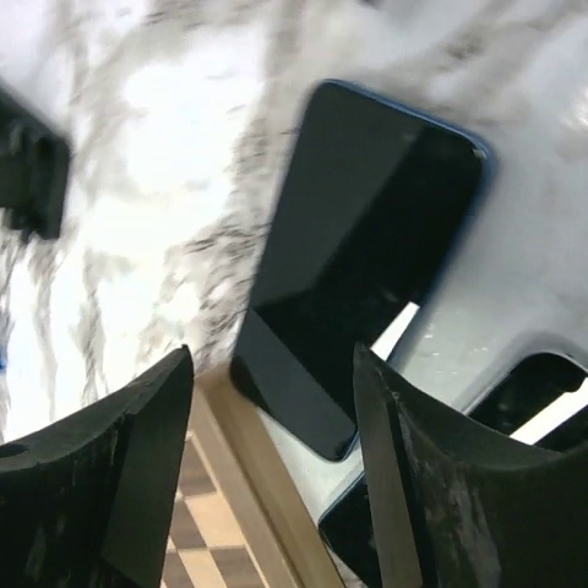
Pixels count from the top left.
The physical width of the phone at [382, 186] comes out to 68 mm.
The chessboard at [208, 551] and the phone at [382, 186] sit about 209 mm from each other.
The chessboard has a depth from the camera of 254 mm.
The distance from the camera to the phone at [382, 186] comes out to 165 mm.
